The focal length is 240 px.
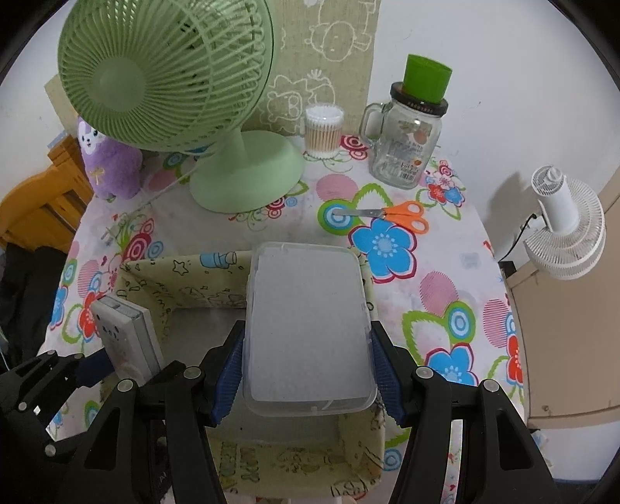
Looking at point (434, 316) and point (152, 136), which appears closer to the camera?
point (152, 136)

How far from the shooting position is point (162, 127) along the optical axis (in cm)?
14.3

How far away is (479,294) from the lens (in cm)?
24.7

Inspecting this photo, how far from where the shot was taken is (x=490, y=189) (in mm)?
509

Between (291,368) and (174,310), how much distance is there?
0.19 m

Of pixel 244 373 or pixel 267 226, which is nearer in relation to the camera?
pixel 244 373

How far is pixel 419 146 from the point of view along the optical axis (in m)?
0.25

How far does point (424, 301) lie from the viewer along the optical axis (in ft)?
0.80

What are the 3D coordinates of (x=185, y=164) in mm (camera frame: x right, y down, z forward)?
(-216, -176, 353)

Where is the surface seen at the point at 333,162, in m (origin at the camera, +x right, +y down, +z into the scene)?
(0.038, -0.159, 0.344)

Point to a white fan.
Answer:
(565, 228)

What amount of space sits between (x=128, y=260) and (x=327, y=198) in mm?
296

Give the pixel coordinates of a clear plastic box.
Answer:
[308, 329]

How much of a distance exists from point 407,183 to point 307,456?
0.34 meters

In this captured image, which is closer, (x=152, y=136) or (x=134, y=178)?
(x=152, y=136)

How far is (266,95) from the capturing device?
31.1 centimetres

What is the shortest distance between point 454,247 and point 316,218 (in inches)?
7.47

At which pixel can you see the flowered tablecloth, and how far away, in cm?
(445, 279), 25.6 cm

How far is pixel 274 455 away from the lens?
13.6cm

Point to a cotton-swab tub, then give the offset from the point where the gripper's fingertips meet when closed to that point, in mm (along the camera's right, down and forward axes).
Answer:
(323,130), offset (21, -228, 170)

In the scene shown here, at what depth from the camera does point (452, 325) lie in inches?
9.09

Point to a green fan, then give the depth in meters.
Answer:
(174, 89), 0.110 meters
